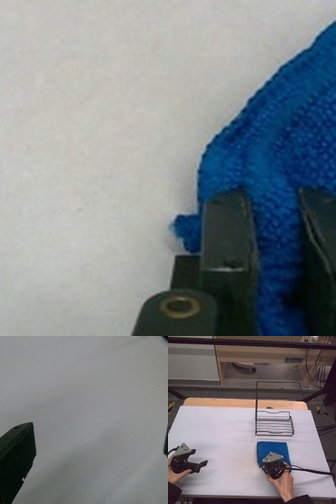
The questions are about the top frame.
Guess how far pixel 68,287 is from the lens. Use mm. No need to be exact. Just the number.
110
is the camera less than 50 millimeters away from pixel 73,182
Nope
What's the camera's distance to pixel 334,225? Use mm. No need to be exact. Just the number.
81
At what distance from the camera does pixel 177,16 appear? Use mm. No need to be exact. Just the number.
148
